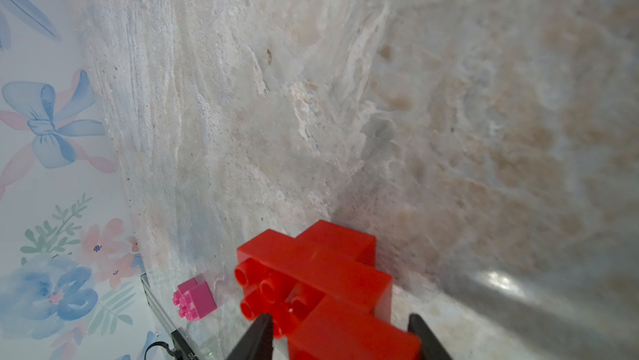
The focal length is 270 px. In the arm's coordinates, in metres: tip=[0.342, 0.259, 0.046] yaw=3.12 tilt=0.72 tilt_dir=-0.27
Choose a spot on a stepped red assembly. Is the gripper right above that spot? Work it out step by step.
Stepped red assembly: at (330, 267)
Where the gripper would land: (394, 280)
Error right in the image ~ -0.009 m
Error up in the image ~ 0.019 m
Image right, in the arm's axes = (cos(yaw), sin(yaw)) = (cos(3.12), sin(3.12)) = (-1.000, 0.022)
Image up, in the arm's axes = (-sin(yaw), cos(yaw)) = (-0.022, -1.000)
Move = error right * image right + error up * image up = -0.009 * (-1.000, 0.022) + 0.019 * (-0.022, -1.000) = (0.009, -0.019) m
Target = tip + move = (0.342, 0.259) + (0.009, -0.019) = (0.351, 0.240) m
Distance to move = sqrt(0.009**2 + (-0.019)**2) = 0.021 m
Lined up (within 0.02 m)? 0.021 >= 0.02, so no
